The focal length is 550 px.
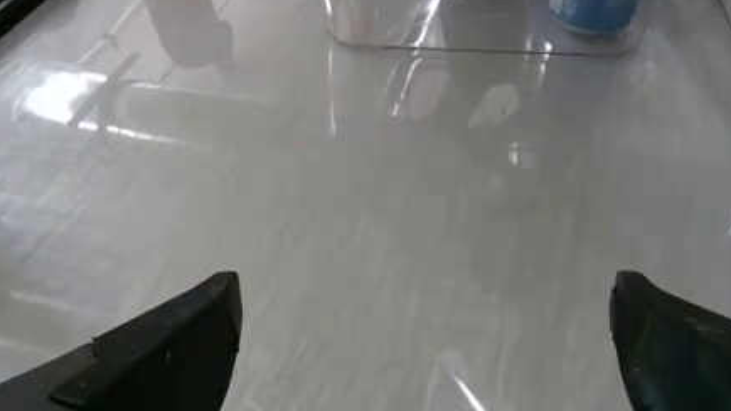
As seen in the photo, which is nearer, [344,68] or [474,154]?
[474,154]

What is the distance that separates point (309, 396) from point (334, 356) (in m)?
0.022

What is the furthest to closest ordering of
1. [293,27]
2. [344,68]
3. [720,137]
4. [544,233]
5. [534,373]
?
[293,27], [344,68], [720,137], [544,233], [534,373]

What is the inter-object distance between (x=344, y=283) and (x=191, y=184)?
12.0cm

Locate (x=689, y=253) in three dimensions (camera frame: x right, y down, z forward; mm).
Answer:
(170, 25, 281)

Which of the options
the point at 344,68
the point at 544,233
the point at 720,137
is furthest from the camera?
the point at 344,68

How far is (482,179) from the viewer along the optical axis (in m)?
0.322

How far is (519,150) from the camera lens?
0.335 meters

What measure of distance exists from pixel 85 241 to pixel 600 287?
0.279 m

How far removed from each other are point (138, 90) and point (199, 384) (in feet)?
1.162

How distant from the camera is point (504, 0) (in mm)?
444

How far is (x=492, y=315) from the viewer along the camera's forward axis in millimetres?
265

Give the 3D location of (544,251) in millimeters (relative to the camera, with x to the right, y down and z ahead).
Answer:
(95, 25, 287)

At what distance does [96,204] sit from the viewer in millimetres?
326

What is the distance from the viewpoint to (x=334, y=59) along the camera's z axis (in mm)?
408

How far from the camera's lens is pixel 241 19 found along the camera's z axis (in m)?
0.449

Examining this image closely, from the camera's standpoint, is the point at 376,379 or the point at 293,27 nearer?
the point at 376,379

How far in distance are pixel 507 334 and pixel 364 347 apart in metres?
0.068

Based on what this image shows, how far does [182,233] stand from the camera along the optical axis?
0.309 m

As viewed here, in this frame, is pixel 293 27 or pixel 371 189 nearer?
pixel 371 189

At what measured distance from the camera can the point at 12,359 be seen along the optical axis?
26.4 centimetres

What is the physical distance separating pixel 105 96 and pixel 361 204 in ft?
0.699

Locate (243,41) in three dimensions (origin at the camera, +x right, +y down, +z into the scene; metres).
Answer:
(-0.095, -0.128, 0.428)
